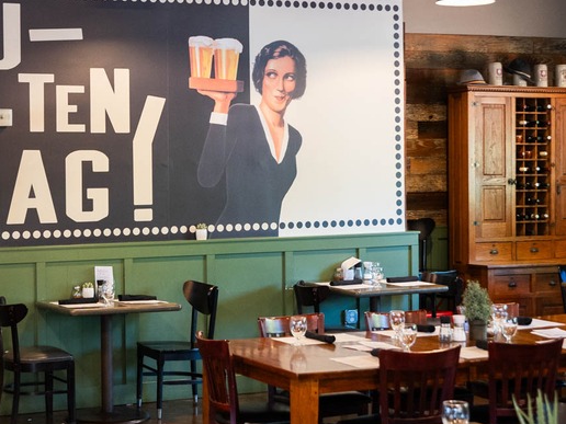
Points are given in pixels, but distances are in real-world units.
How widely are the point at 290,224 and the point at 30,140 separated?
215cm

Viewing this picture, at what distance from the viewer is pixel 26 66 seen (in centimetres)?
816

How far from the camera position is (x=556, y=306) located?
34.9ft

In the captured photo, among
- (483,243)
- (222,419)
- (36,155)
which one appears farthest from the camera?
(483,243)

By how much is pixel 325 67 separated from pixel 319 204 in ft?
3.54

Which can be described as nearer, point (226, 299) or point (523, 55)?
point (226, 299)

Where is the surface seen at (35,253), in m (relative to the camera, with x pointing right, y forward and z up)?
(-1.74, 8.13, -0.29)

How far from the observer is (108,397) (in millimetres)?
7955

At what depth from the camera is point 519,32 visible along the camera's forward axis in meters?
11.0

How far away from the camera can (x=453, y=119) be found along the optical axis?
34.5 ft

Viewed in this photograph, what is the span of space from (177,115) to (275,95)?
830 millimetres

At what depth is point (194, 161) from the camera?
8779 millimetres

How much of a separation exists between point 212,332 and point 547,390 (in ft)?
9.20

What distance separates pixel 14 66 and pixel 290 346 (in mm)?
3371

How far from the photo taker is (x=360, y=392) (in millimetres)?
6153

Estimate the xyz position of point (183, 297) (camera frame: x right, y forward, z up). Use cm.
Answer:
(-74, 870, -64)

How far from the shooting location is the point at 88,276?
27.4ft

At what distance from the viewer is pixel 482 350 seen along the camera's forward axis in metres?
5.90

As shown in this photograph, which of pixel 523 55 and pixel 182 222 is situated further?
pixel 523 55

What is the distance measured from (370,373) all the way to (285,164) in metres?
3.93

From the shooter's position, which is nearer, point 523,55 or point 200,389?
point 200,389

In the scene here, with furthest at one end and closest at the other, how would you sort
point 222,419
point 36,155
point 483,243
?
1. point 483,243
2. point 36,155
3. point 222,419

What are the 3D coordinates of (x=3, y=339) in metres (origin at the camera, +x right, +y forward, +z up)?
(-1.94, 8.03, -0.88)
